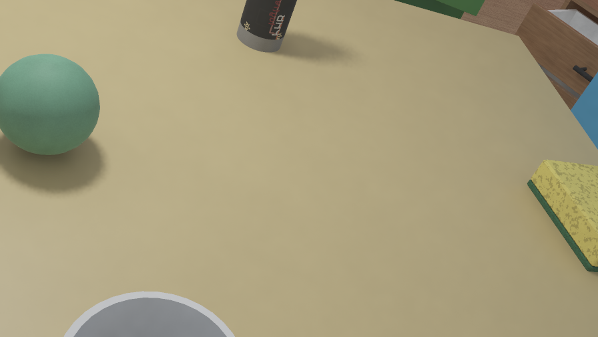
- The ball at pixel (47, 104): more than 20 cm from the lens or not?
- Yes.
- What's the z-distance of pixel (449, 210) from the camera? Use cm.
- 55.3 cm.
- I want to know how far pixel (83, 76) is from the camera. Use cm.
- 42.6 cm.
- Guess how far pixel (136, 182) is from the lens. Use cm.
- 45.5 cm.
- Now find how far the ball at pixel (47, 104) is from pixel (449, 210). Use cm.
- 32.8 cm.
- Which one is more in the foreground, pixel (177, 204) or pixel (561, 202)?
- Pixel (177, 204).
